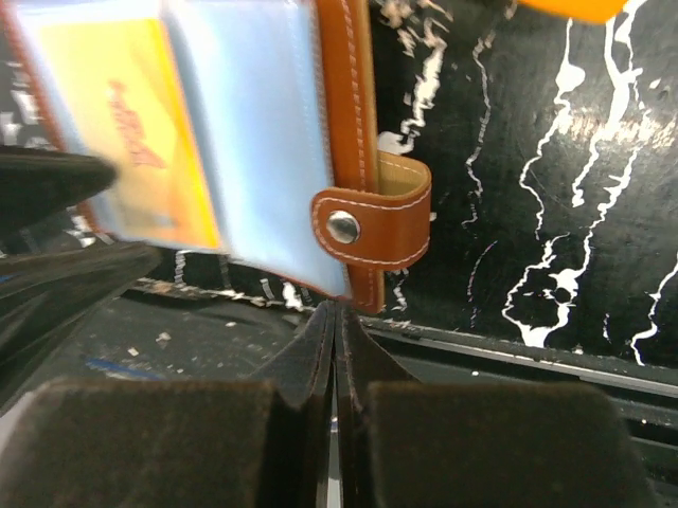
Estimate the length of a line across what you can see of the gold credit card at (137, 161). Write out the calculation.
Actual span ≈ 8.6 cm
Edges: (98, 22), (160, 242)
Span in the image = √((160 - 98)² + (242 - 22)²) = 229 px
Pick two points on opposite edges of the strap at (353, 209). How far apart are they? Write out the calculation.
Actual span ≈ 3.2 cm
Edges: (311, 208), (429, 213)
Span in the image = √((429 - 311)² + (213 - 208)²) = 118 px
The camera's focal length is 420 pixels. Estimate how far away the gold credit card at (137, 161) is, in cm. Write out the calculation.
Distance = focal length × actual span / span in the image = 420 × 8.6 / 229 = 15.8 cm
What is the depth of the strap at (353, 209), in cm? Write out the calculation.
Distance = focal length × actual span / span in the image = 420 × 3.2 / 118 = 11.4 cm
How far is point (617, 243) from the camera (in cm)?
13.8
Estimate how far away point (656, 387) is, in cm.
16.4
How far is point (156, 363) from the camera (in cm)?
26.4
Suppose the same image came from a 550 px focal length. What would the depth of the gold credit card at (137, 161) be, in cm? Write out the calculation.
Distance = focal length × actual span / span in the image = 550 × 8.6 / 229 = 20.7 cm
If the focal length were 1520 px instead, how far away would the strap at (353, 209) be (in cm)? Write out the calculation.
Distance = focal length × actual span / span in the image = 1520 × 3.2 / 118 = 41.2 cm
